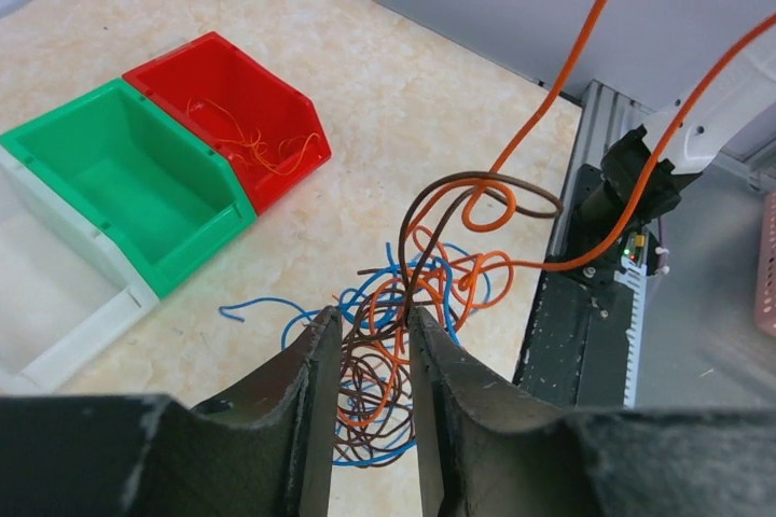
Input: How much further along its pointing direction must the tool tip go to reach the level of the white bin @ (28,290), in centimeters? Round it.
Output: 16
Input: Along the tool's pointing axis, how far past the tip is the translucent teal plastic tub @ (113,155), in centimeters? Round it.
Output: 31
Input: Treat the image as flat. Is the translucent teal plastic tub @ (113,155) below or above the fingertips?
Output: above
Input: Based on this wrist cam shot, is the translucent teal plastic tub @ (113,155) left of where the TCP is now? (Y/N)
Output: Y
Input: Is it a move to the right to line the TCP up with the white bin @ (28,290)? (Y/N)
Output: N
